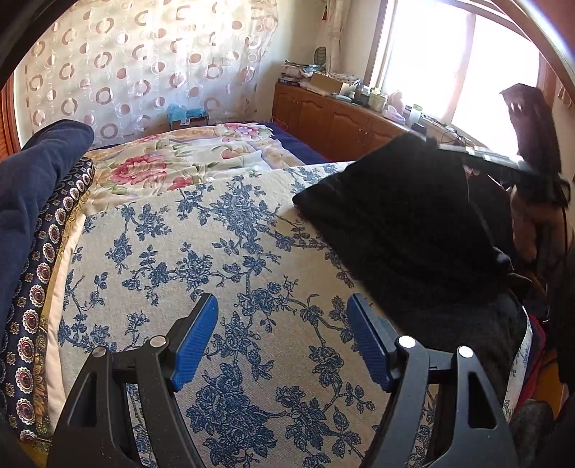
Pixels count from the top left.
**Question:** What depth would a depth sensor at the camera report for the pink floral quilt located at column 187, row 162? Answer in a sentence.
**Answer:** The camera depth at the pink floral quilt located at column 187, row 162 is 80.1 cm.

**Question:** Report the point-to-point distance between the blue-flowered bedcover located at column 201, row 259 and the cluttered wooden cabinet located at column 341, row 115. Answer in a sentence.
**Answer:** Measured in 3D, the distance from the blue-flowered bedcover located at column 201, row 259 to the cluttered wooden cabinet located at column 341, row 115 is 154.6 cm.

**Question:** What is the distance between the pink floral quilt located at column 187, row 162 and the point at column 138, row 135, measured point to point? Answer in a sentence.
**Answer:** A straight line from the pink floral quilt located at column 187, row 162 to the point at column 138, row 135 would be 107.7 cm long.

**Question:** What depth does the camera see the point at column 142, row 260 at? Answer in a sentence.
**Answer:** From where the picture was taken, the point at column 142, row 260 is about 16.4 cm away.

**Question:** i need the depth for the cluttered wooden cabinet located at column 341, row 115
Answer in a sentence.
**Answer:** Along the camera's viewing axis, the cluttered wooden cabinet located at column 341, row 115 is 133.7 cm out.

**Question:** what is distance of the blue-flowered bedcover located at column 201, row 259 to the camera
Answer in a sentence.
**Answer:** From the lens, the blue-flowered bedcover located at column 201, row 259 is about 17.7 cm away.

